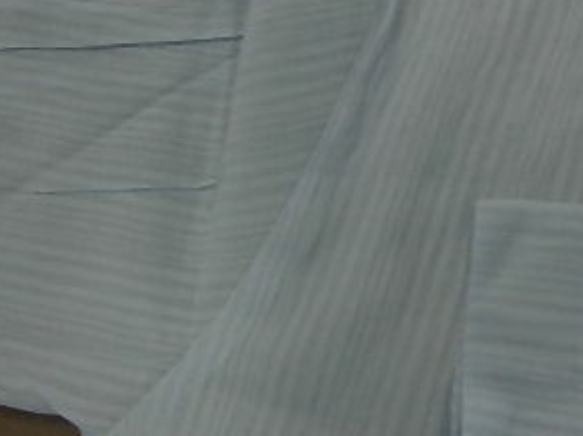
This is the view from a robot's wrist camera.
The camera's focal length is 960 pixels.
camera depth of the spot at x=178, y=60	34 cm.
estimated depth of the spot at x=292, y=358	30 cm.
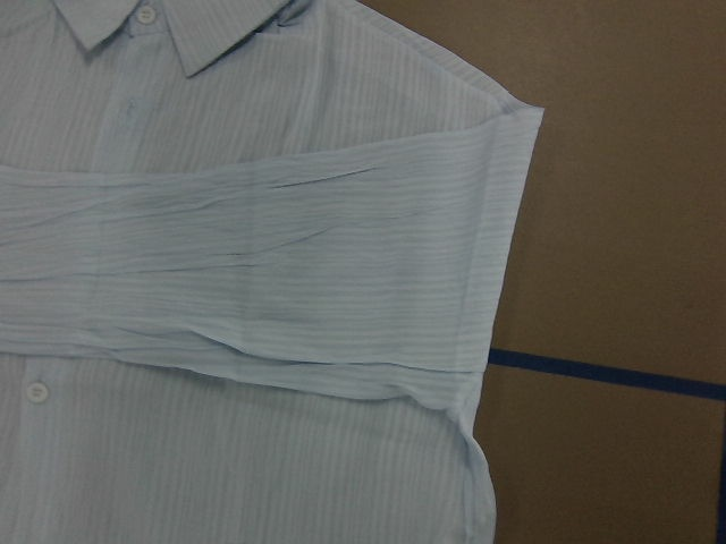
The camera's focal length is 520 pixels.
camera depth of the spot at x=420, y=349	32 cm.
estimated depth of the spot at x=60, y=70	35 cm.
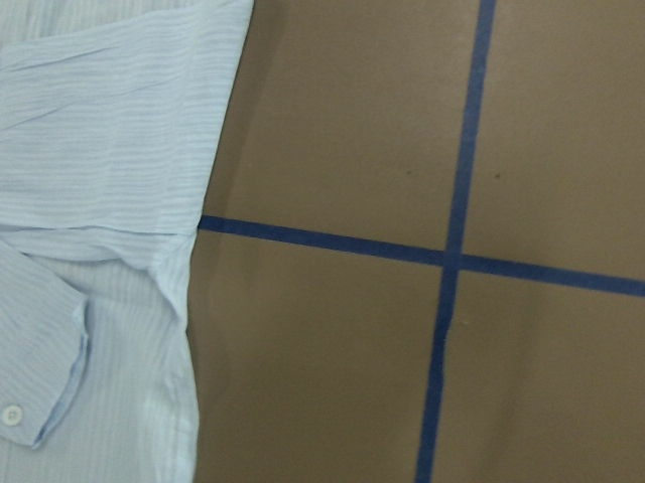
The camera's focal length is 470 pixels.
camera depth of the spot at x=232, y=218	30 cm.
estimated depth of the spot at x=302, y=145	30 cm.
